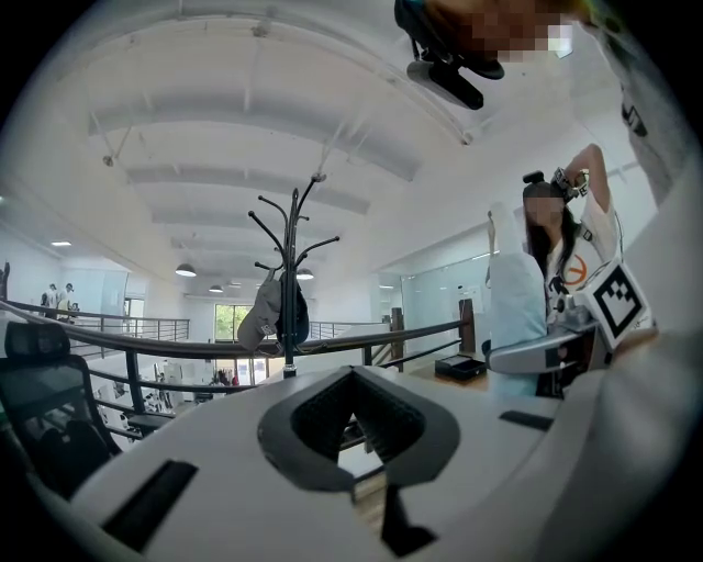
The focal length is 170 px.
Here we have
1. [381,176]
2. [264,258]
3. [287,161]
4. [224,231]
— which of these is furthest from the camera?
[264,258]

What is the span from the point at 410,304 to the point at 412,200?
2.931 m

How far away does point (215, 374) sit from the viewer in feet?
13.820

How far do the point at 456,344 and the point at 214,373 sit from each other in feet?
22.255

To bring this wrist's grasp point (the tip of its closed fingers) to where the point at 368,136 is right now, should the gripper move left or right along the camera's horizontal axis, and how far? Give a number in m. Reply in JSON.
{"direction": "right", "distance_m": 0.257}

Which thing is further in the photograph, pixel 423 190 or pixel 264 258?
pixel 264 258

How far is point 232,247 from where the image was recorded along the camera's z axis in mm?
4535

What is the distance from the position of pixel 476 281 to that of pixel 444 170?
2.430m

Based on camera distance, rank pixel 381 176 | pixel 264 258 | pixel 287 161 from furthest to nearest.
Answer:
pixel 264 258 → pixel 381 176 → pixel 287 161

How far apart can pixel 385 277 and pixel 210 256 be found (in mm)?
5663

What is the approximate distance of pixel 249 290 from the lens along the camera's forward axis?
5.784m

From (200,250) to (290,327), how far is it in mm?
5999

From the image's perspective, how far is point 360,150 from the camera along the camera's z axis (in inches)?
91.51

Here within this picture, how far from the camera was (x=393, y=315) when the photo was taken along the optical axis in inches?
131.43

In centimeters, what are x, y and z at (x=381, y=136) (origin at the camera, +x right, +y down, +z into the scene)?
(47.9, -235.0, 214.3)

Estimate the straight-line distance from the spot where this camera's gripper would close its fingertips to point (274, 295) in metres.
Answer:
0.527

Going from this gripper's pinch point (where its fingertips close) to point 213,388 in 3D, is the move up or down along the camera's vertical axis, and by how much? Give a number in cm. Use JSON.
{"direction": "down", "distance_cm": 69.4}

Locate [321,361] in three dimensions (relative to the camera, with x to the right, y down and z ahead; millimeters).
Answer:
(-300, 782, 1525)

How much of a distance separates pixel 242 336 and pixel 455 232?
2.758 metres

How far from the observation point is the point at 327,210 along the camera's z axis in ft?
13.157

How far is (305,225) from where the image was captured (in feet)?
14.654

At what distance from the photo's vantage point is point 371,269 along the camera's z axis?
153.30 inches

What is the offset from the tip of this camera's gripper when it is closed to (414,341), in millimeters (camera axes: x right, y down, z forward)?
(1685, 1561, 4074)

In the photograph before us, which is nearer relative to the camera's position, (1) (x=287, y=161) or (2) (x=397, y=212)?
(1) (x=287, y=161)

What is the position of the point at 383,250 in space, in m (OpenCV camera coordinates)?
(0.702, -0.693, 3.567)

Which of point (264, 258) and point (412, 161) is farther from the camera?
point (264, 258)

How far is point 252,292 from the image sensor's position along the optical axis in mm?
5814
